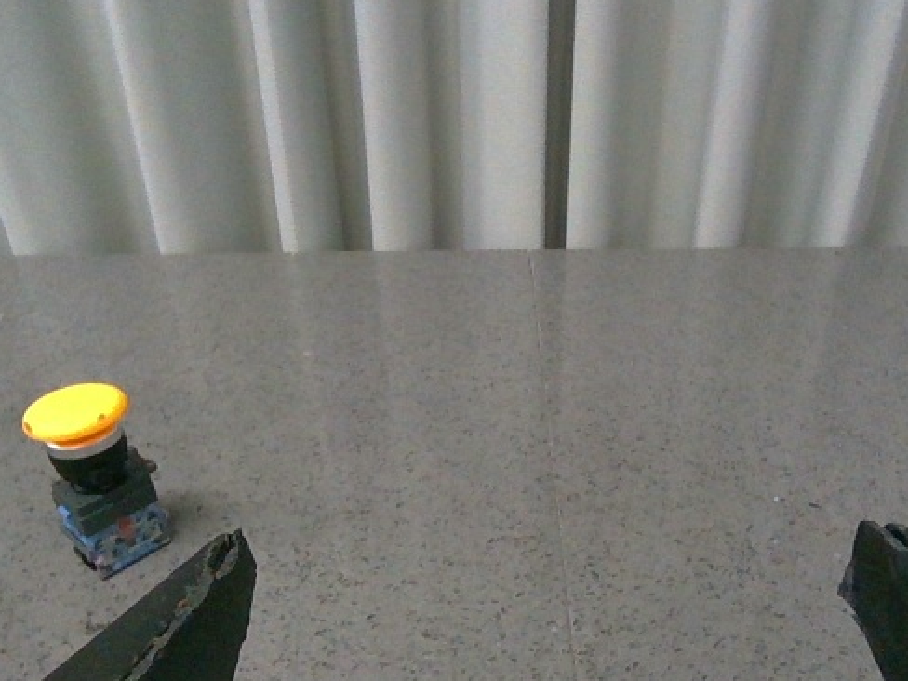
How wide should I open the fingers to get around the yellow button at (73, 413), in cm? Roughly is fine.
4 cm

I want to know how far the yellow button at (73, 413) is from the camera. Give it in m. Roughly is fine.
0.29 m

